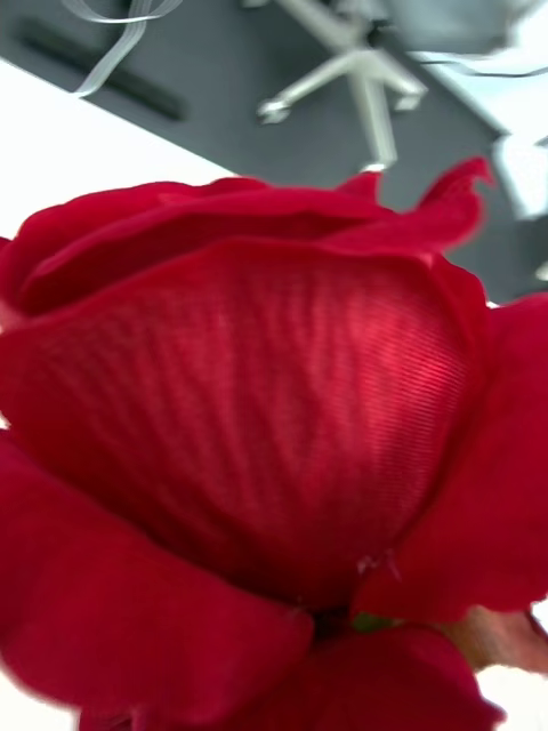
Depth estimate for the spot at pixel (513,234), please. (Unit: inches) ~79.0 in
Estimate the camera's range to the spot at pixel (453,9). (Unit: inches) ~42.7 in
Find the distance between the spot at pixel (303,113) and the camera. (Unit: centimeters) ~145.8 cm
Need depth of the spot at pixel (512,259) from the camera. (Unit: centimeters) ~196.7 cm
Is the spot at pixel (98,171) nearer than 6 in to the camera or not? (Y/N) N
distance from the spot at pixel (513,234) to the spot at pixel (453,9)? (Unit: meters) ~1.158 m
